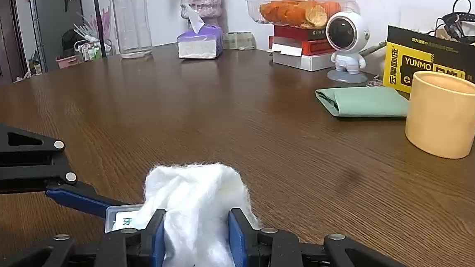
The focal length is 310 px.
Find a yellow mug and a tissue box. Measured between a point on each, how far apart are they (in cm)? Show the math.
Yellow mug: at (444, 104), depth ≈ 24.7 cm
Tissue box: at (205, 44), depth ≈ 75.0 cm
Gap in the image plane ≈ 31.5 cm
Depth gap = 75.0 − 24.7 = 50.3 cm
Total distance = √(gap in the image plane² + depth gap²) = √(31.5² + 50.3²) = 59.3 cm
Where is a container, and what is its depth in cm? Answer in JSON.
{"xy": [295, 5], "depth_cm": 56.0}
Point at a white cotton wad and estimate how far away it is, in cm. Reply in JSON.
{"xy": [196, 196], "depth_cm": 13.4}
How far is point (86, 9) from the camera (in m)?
2.75
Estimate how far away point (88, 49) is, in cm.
222.6
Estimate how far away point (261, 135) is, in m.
0.36
